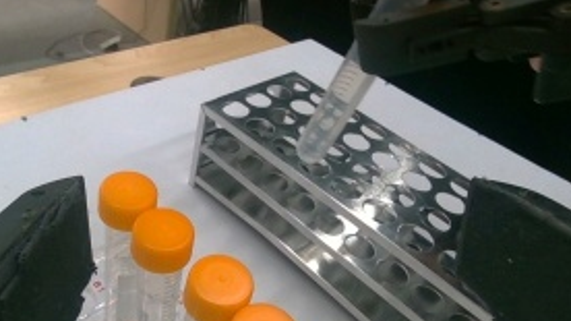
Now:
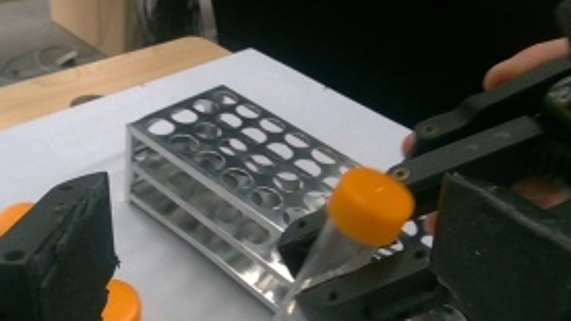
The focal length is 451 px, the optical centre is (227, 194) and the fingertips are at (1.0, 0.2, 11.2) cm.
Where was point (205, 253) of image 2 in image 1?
[271, 240]
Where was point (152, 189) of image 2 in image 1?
[220, 172]
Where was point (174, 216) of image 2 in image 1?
[238, 200]
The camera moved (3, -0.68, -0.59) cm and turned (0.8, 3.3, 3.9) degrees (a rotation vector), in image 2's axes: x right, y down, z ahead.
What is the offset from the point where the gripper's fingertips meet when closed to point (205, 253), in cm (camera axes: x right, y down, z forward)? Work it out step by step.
In image 1: (271, 240)
Lens distortion: small
Corrected for the turn = (271, 240) rotated by (-0.8, -3.3, -3.9) degrees = (248, 244)
Parallax in x = 248 - 205 = 43 px
Pixels from centre = 248 - 227 = 21 px
Depth = (focal length * move right - pixels from centre * move ahead) / parallax = (451 * 3 - 21 * (-0.59)) / 43 = (1353 - (-12.39)) / 43 = 1365.39 / 43 = 31.8 cm
Right of the camera = (x - centre x) * depth / focal length = (205 - 227) * 31.8 / 451 = -1.6 cm
Down from the camera = (y - centre y) * depth / focal length = (253 - 194) * 31.8 / 451 = 4.2 cm
From the fingertips = (right, down, depth) - fingertips = (-1.6, 4.2, 31.8) - (1.0, 0.2, 11.2) = (-2.6, 4.0, 20.6) cm
Would closing now pinch that exact spot? no
